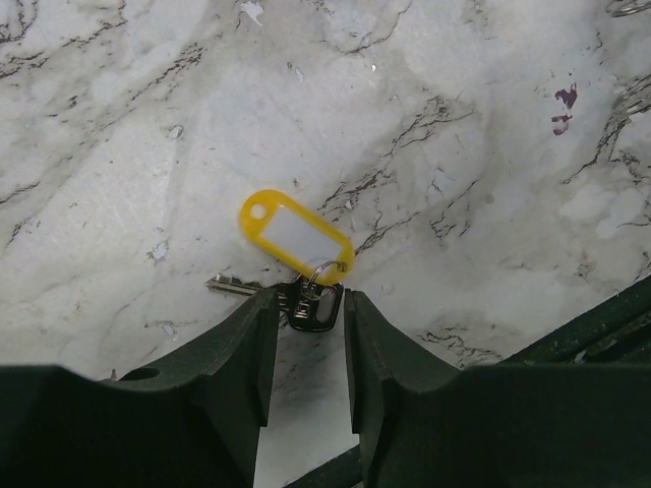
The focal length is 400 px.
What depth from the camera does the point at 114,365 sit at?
0.503 feet

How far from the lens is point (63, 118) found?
13.9cm

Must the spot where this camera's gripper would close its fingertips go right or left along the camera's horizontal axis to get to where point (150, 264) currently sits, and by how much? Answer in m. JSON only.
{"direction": "left", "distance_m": 0.061}

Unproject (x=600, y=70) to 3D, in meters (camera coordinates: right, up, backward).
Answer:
(0.115, 0.075, -0.167)

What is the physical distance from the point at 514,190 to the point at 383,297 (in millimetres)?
72

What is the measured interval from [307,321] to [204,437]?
0.09 metres

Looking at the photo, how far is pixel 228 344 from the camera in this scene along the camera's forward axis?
0.09 metres

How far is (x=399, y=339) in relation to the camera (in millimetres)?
98

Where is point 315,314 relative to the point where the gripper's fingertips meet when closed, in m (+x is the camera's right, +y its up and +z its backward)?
(0.001, -0.008, -0.012)

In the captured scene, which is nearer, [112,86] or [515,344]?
[112,86]

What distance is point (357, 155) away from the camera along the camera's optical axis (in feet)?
0.51

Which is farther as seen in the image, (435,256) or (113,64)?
(435,256)

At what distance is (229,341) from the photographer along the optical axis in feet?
0.32

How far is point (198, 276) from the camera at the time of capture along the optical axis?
0.15m

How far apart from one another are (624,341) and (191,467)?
20.8cm

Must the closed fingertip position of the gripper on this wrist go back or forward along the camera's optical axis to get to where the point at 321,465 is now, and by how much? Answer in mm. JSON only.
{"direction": "forward", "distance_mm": 25}

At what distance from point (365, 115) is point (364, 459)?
0.388 feet

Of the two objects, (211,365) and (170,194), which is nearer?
(211,365)

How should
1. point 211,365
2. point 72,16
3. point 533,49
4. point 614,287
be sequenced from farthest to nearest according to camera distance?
1. point 614,287
2. point 533,49
3. point 72,16
4. point 211,365

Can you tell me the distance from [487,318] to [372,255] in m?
0.06

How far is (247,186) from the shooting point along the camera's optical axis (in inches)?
5.96

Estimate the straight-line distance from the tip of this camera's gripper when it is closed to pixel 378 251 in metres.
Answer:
0.04

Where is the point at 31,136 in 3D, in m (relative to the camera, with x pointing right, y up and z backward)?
(-0.104, 0.039, -0.138)

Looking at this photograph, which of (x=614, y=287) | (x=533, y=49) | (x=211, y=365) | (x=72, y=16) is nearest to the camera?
(x=211, y=365)

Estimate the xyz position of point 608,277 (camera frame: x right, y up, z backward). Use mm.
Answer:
(129, -13, -182)

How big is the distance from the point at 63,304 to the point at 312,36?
0.449 feet

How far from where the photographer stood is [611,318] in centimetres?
18.8
